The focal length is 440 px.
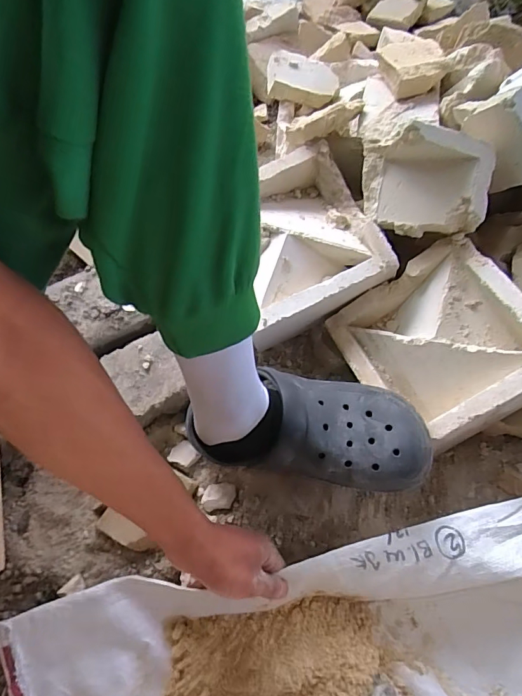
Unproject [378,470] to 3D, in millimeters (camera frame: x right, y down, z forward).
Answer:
(115, 120, 431)

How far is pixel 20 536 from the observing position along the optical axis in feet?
1.704

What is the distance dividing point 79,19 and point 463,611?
58.9 centimetres

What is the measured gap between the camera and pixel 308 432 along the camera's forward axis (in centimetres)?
43.3

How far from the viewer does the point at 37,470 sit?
0.551 m

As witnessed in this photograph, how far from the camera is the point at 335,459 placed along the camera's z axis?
0.435 meters

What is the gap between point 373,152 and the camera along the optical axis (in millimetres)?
522

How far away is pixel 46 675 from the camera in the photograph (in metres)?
0.458

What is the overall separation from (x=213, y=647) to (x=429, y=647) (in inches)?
9.11

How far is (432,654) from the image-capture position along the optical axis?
1.544 ft

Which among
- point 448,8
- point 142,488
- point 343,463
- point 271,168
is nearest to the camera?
point 142,488

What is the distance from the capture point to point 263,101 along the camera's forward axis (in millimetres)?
765

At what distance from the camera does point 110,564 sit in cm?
51.3

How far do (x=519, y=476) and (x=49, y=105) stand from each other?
1.976 ft

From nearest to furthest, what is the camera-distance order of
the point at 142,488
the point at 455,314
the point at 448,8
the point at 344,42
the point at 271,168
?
the point at 142,488 → the point at 455,314 → the point at 271,168 → the point at 344,42 → the point at 448,8

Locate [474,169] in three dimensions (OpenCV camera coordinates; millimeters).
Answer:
(237, -199, 488)

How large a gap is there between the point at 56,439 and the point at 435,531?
377 mm

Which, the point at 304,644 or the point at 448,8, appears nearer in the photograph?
the point at 304,644

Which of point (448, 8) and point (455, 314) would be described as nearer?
point (455, 314)

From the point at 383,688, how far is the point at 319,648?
6.8 cm

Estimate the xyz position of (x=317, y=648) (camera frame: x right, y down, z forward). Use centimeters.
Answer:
(5.7, 30.3, 44.3)

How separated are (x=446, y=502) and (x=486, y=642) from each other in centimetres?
14.3

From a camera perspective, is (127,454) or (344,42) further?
(344,42)
